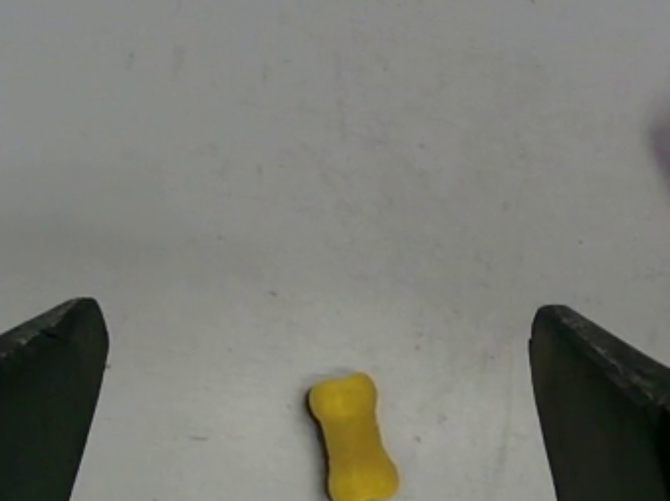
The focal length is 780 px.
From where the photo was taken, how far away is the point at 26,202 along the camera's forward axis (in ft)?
1.504

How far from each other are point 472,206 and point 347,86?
0.118 metres

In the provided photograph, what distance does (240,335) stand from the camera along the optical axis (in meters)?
0.461

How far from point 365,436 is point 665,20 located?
16.28 inches

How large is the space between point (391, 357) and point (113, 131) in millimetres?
221

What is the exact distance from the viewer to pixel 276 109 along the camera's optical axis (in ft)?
1.680

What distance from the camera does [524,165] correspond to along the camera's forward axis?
0.540 meters

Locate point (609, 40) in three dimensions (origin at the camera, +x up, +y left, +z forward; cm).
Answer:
(16.1, -21.1, 59.0)

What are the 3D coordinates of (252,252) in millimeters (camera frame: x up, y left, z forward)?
(-1, 50, 478)

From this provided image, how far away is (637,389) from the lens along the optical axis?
0.100m

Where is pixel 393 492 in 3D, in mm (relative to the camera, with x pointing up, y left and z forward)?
(-134, -33, 435)

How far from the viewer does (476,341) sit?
1.612 feet

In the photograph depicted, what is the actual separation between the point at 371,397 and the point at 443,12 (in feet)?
0.949

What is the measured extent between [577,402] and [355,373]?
0.351m

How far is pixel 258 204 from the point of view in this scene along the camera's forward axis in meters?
0.489

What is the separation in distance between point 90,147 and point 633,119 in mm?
385

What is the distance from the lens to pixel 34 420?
0.120 metres

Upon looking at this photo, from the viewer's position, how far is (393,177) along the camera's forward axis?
51.4 centimetres

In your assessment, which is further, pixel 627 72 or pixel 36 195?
pixel 627 72
